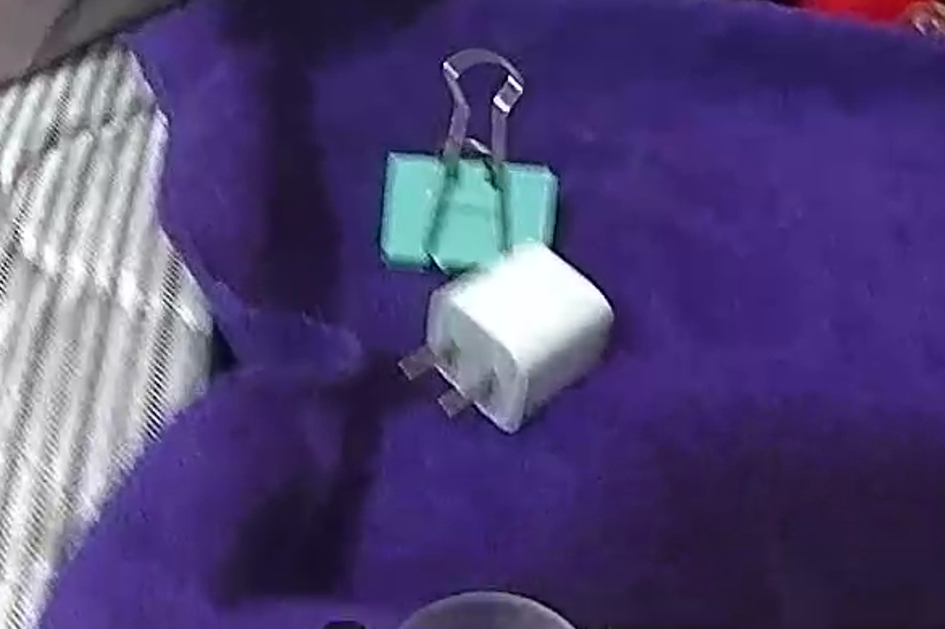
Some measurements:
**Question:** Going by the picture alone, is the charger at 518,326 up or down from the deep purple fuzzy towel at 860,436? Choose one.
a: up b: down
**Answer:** a

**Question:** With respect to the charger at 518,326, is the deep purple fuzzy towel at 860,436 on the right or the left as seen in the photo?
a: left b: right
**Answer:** b

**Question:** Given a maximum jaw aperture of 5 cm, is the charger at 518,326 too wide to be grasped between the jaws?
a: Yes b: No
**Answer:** b

